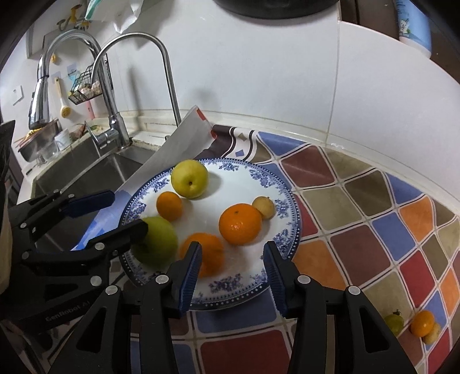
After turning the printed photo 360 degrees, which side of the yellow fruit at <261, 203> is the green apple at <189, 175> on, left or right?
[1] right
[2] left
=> [2]
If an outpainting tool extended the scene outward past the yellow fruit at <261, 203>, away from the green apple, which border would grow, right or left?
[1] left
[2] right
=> [2]
